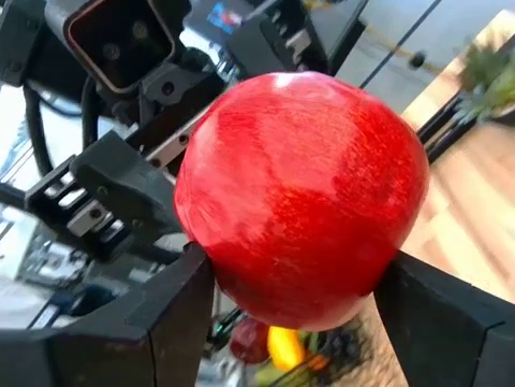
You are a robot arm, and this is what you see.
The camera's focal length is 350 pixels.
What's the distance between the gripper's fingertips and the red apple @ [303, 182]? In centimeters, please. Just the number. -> 3.3
